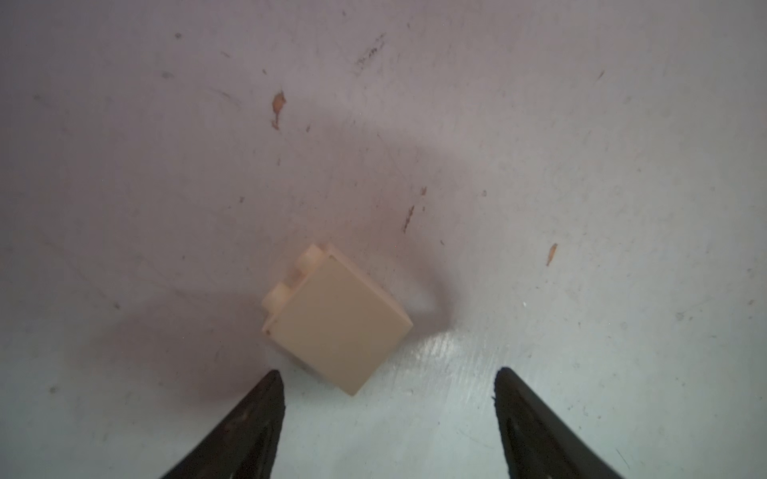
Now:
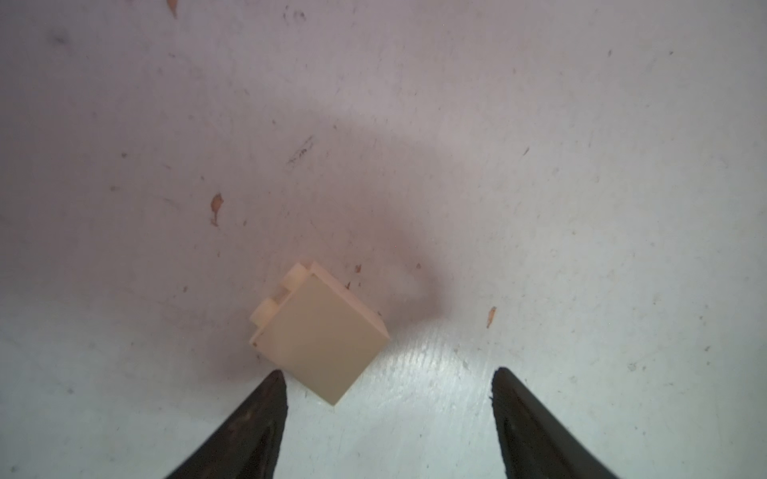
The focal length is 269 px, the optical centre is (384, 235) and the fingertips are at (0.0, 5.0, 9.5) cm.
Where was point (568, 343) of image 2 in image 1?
[623, 287]
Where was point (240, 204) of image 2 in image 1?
[304, 107]
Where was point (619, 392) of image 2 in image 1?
[665, 342]
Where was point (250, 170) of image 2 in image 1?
[316, 67]
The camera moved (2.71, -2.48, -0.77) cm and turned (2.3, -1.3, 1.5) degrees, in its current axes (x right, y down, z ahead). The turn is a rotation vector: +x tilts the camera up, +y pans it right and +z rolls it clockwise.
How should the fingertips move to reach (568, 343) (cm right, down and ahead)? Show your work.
In image 1: (623, 287)
Lens distortion: small
With the camera's turn undone = (623, 287) rotated by (-2.3, 1.3, -1.5) degrees = (638, 293)
Shift in x = 638 - 568 = 70 px
Pixels from centre = 638 - 384 = 254 px
Depth = (focal length * move right - pixels from centre * move ahead) / shift = (269 * 2.71 - 254 * (-0.77)) / 70 = (728.99 - (-195.58)) / 70 = 924.57 / 70 = 13.2 cm
Right of the camera ≈ 9.0 cm
Down from the camera ≈ 5.0 cm
From the fingertips = (right, down, depth) - fingertips = (9.0, 5.0, 13.2) - (0.0, 5.0, 9.5) = (9.0, 0.0, 3.7) cm
If I closed now, would that point be between the fingertips? no
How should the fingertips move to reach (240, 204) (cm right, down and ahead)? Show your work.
In image 1: (304, 107)
Lens distortion: small
With the camera's turn undone = (304, 107) rotated by (-2.3, 1.3, -1.5) degrees = (309, 123)
Shift in y = 123 - 204 = -81 px
Pixels from centre = 123 - 235 = -112 px
Depth = (focal length * move down - pixels from centre * move ahead) / shift = (269 * (-2.48) - (-112) * (-0.77)) / (-81) = (-667.12 - 86.24) / (-81) = -753.36 / (-81) = 9.3 cm
Right of the camera = (x - centre x) * depth / focal length = (240 - 384) * 9.3 / 269 = -5.0 cm
Down from the camera = (y - centre y) * depth / focal length = (204 - 235) * 9.3 / 269 = -1.1 cm
From the fingertips = (right, down, depth) - fingertips = (-5.0, -1.1, 9.3) - (0.0, 5.0, 9.5) = (-5.0, -6.1, -0.2) cm
If I closed now, would that point be between the fingertips? no
